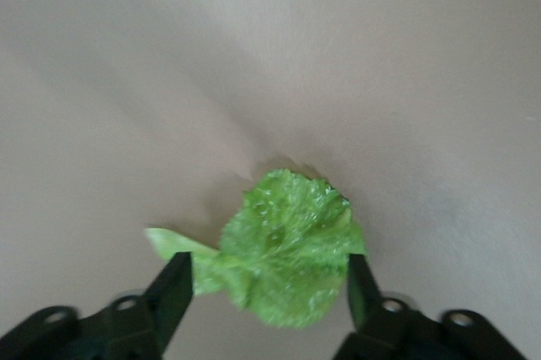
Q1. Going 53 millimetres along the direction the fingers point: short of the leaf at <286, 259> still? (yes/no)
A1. Yes.

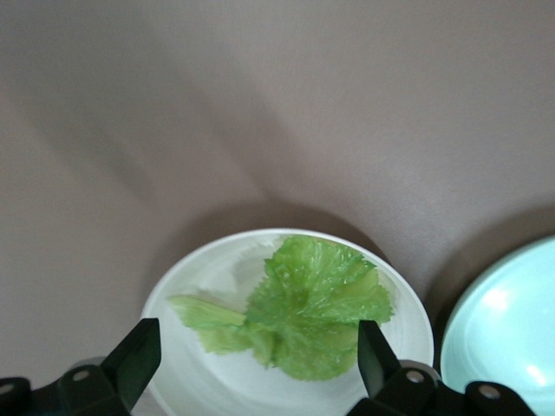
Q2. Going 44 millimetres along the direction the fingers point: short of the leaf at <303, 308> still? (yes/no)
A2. Yes.

